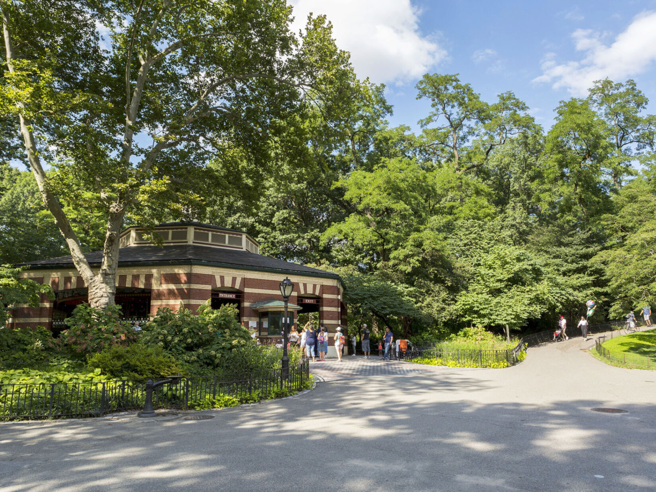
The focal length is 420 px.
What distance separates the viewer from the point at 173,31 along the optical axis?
18641 millimetres

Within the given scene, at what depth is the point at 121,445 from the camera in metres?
7.02

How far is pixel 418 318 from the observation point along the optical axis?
29.8m

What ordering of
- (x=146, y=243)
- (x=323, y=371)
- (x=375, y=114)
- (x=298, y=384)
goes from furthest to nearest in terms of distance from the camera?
1. (x=375, y=114)
2. (x=146, y=243)
3. (x=323, y=371)
4. (x=298, y=384)

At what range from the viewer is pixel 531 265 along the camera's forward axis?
33094 millimetres

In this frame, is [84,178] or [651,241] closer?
[84,178]

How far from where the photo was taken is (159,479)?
5391mm

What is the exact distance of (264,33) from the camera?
59.7ft

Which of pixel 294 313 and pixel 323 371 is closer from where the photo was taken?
pixel 323 371

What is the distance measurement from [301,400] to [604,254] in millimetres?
26736

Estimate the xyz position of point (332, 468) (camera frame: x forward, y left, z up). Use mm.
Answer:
(5773, -63, -3065)

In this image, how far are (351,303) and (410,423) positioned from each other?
2147 cm

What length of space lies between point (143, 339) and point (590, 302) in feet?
101

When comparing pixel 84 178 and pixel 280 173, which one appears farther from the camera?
pixel 280 173

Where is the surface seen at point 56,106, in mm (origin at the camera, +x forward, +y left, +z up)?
(13953, 9020, 4632)

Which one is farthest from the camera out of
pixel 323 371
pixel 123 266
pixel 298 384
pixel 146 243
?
pixel 146 243

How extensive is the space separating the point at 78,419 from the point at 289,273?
15675 mm

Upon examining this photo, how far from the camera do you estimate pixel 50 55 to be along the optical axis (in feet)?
54.0

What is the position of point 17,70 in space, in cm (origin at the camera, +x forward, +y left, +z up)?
(1453, 1074, 608)

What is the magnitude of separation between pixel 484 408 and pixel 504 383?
5140 millimetres

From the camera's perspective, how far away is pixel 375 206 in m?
32.8

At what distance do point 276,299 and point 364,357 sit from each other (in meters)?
6.37

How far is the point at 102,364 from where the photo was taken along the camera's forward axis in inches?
428
